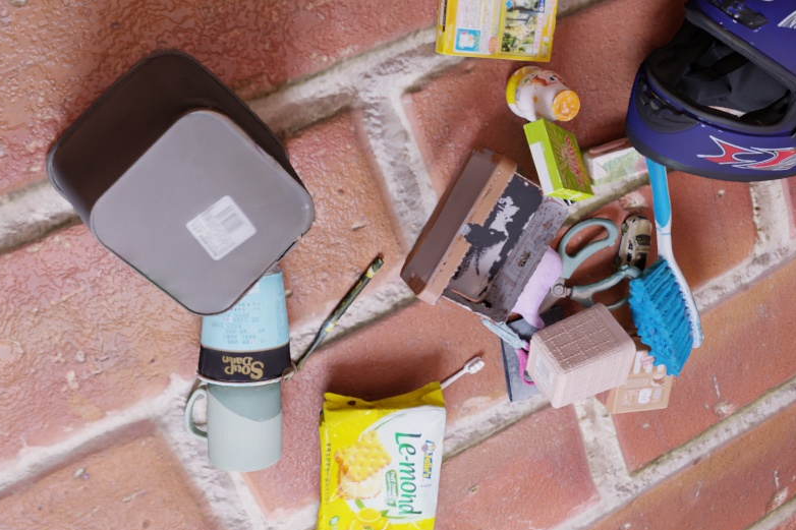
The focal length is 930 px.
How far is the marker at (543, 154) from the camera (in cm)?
118.2
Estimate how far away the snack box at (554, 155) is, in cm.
110.8
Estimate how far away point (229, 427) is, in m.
1.036
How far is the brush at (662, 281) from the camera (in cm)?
121.7
